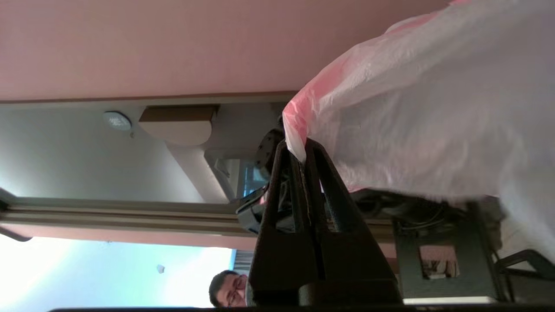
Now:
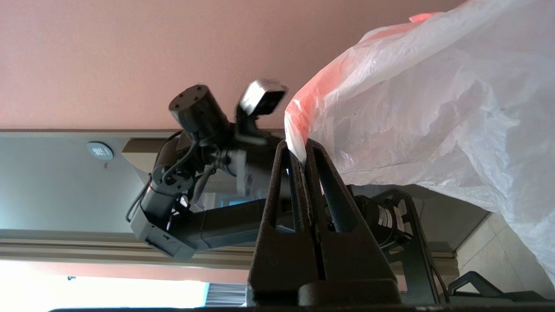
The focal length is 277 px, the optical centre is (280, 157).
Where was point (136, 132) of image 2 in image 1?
[151, 100]
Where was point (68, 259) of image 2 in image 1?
[102, 227]
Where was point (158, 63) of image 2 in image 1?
[166, 16]
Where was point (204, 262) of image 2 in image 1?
[231, 230]
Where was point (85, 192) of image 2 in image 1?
[108, 163]
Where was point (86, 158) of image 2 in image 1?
[106, 128]
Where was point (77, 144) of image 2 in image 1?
[93, 115]
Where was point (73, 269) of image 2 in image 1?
[108, 235]
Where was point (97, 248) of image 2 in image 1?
[127, 217]
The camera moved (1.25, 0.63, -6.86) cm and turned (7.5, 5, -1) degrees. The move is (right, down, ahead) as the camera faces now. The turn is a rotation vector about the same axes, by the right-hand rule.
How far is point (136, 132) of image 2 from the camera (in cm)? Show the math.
Same point in image 1: (151, 100)
Lens distortion: small
With the camera's turn undone = (151, 100) rotated by (-7.5, -5, 1) degrees = (124, 133)
Parallax in x = 124 - 136 = -12 px
Pixels from centre = 124 - 280 = -156 px
Depth = (focal length * move right - pixels from centre * move ahead) / parallax = (277 * 1.25 - (-156) * (-6.86)) / (-12) = (346.25 - 1070.16) / (-12) = -723.91 / (-12) = 60.3 cm
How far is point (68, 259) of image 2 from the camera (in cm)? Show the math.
Same point in image 1: (102, 227)
Lens distortion: too large to triangulate
Depth by eye ≈ 103.0 cm
